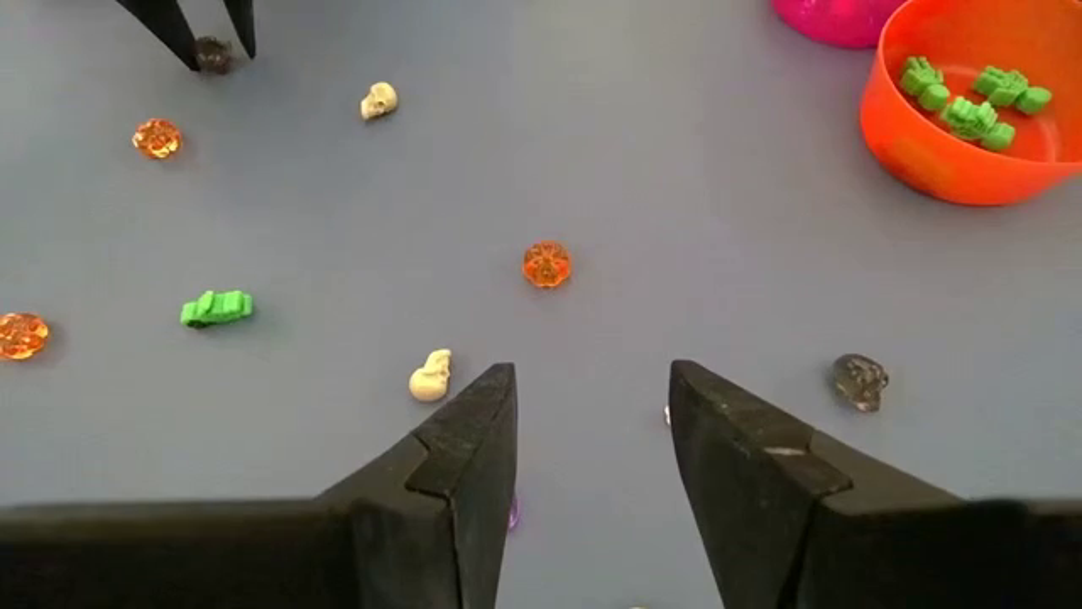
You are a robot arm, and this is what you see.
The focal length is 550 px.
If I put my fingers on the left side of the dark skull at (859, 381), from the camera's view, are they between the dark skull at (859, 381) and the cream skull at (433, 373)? yes
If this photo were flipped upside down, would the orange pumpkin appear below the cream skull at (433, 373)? yes
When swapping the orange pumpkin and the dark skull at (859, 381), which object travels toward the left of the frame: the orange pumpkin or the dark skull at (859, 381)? the dark skull
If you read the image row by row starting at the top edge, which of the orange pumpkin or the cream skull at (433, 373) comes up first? the orange pumpkin
